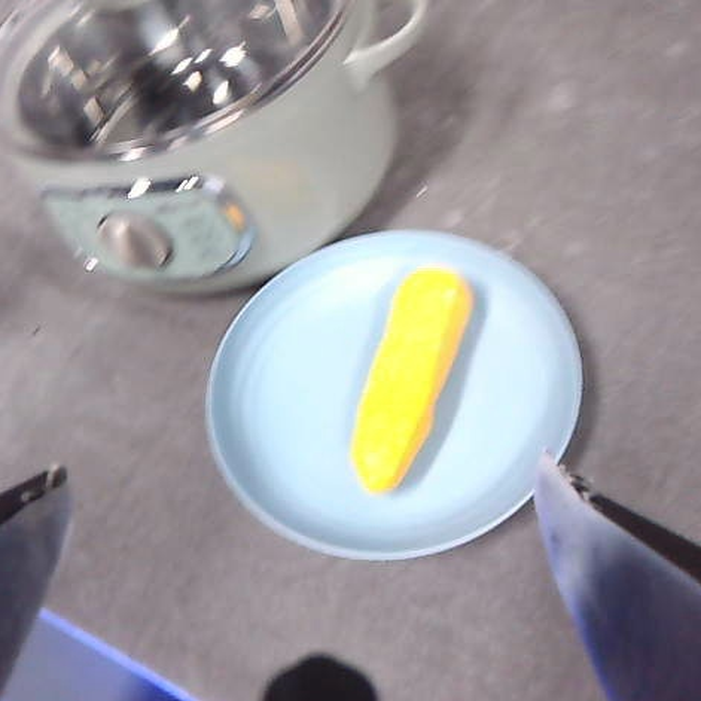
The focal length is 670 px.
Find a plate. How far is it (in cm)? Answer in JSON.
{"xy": [295, 353], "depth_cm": 40.8}
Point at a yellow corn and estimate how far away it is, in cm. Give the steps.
Location: (432, 308)
Edges: (372, 490), (443, 270)
Span in pixels = sqrt((443 - 372)^2 + (490 - 270)^2) = 231 px
Real span: about 12.6 cm
Depth = focal length * real span / span in pixels = 670 * 12.6 / 231 = 36.5 cm
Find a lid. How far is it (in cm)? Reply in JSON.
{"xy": [100, 78], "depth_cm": 47.8}
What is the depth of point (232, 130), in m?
0.339
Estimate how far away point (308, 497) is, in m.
0.355
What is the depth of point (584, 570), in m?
0.109
